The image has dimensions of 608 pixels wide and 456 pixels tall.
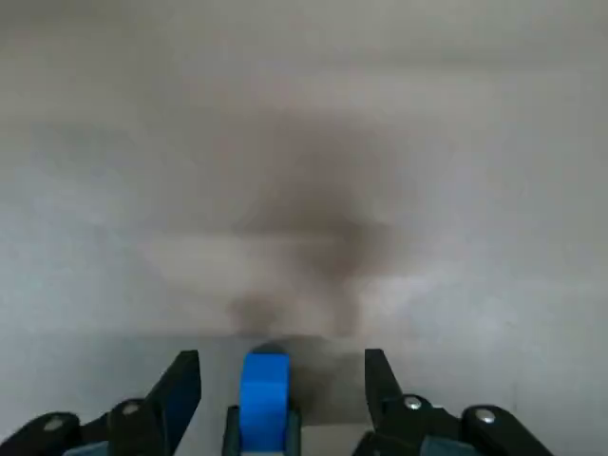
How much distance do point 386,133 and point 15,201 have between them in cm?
14.8

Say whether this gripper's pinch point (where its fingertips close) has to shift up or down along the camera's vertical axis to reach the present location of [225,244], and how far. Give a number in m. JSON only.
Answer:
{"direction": "up", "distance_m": 0.048}

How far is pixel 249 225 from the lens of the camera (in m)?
0.148

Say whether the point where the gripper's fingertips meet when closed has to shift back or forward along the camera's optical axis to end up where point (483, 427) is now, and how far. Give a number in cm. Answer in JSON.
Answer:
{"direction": "back", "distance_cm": 6.5}

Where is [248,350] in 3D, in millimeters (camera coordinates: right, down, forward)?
(-26, 54, 166)

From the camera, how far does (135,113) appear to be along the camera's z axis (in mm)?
135

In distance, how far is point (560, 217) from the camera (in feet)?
0.479

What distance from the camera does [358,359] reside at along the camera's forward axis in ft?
0.548

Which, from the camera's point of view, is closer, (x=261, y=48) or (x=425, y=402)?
(x=425, y=402)

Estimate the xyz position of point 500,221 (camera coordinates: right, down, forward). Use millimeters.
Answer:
(78, -3, 147)

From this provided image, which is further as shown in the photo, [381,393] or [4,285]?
[4,285]

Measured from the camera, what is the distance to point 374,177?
0.142 m

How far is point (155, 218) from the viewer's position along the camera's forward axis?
0.484 ft

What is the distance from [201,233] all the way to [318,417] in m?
0.106

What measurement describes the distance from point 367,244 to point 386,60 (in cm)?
6.9

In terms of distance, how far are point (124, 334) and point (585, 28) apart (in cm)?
21.5

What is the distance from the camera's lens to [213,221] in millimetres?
148

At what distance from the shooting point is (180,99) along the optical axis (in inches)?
5.26

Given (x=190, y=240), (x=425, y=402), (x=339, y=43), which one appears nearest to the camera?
(x=425, y=402)

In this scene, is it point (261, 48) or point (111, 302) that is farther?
point (111, 302)

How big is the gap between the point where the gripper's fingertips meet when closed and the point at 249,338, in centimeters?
1.9

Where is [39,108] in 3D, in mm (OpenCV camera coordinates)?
(-98, -45, 135)

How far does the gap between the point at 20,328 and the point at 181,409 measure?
3.79 inches

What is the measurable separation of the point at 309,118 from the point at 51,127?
0.097 metres

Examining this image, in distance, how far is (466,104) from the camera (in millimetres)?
134

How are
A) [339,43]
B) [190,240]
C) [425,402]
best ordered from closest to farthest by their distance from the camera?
[425,402], [339,43], [190,240]

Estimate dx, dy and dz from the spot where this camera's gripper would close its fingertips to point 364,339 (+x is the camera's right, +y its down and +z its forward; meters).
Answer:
(0.035, -0.006, 0.008)
